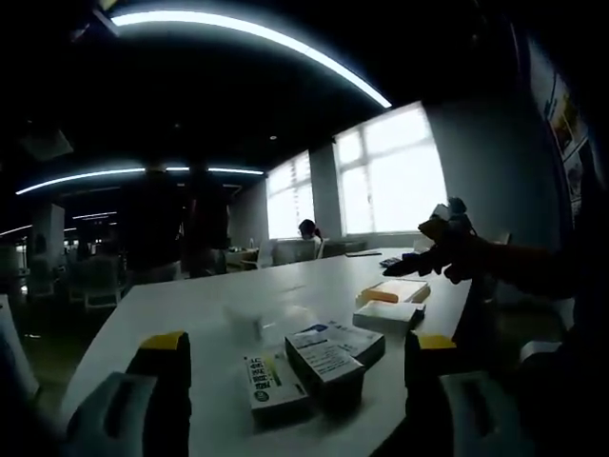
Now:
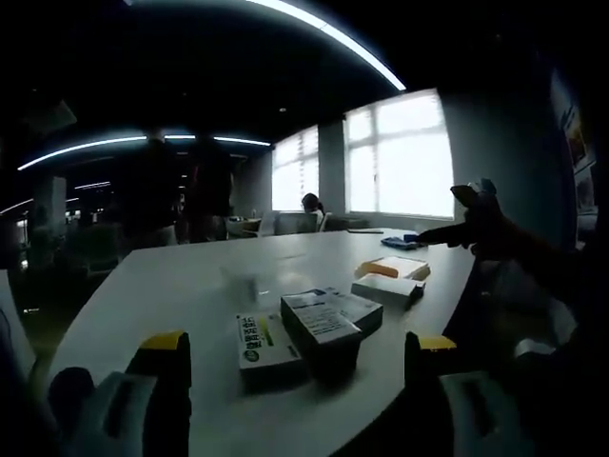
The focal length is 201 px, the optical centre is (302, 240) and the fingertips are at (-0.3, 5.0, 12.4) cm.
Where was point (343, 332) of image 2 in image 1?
[346, 369]
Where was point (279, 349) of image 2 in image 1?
[287, 388]
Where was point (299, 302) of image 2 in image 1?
[303, 341]
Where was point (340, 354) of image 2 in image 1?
[344, 389]
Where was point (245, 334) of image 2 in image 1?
[254, 375]
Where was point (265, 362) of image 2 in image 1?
[275, 401]
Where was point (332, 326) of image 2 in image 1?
[336, 363]
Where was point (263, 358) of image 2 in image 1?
[272, 398]
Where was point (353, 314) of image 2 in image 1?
[356, 347]
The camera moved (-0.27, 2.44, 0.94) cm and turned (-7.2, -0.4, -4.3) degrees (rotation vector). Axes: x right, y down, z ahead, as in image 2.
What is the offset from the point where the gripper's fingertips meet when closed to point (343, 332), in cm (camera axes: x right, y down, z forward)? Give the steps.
Match in image 1: (346, 369)
Lens distortion: too large to triangulate
Depth by eye ~ 18.6 cm
Right of the camera ~ 4.1 cm
Down from the camera ~ 9.4 cm
Offset = (right, down, depth) - fingertips = (4.1, 9.4, 18.6) - (-0.3, 5.0, 12.4) = (4.4, 4.4, 6.2) cm
Between the fingers? no
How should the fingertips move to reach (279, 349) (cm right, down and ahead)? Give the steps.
Match in image 1: (287, 388)
Lens distortion: too large to triangulate
Depth by eye ~ 19.0 cm
Right of the camera ~ -2.5 cm
Down from the camera ~ 11.5 cm
Offset = (right, down, depth) - fingertips = (-2.5, 11.5, 19.0) - (-0.3, 5.0, 12.4) = (-2.2, 6.5, 6.6) cm
Between the fingers? no
